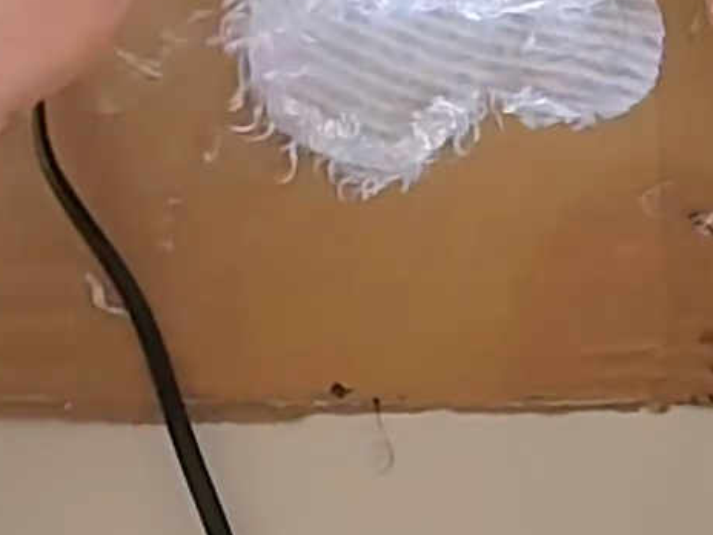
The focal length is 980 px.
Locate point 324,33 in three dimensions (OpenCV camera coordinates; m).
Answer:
(-0.009, -0.075, 0.318)

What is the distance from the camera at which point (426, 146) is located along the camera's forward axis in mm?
300

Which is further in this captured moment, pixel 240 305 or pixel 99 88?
pixel 99 88

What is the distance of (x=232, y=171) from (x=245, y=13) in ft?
0.169

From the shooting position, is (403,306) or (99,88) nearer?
(403,306)

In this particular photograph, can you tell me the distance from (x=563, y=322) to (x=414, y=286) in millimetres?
44

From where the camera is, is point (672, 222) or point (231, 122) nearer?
point (672, 222)

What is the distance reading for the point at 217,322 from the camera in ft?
0.960

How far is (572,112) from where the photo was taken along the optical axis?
296mm

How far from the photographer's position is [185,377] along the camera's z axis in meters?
0.287

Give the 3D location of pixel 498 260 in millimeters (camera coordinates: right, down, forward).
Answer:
(42, -2, 288)

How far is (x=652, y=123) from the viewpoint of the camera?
298 millimetres

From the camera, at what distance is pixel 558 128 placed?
29.7 cm

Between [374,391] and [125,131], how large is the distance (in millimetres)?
114

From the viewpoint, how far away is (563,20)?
0.311m

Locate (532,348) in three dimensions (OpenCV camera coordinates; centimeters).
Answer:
(5.0, 2.3, 27.8)

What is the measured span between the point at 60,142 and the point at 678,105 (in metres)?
0.190

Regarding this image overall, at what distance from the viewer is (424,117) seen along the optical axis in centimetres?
30.0

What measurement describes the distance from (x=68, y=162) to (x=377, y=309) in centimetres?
10.4

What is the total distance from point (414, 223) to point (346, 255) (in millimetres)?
21

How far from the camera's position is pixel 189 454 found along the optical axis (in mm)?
273
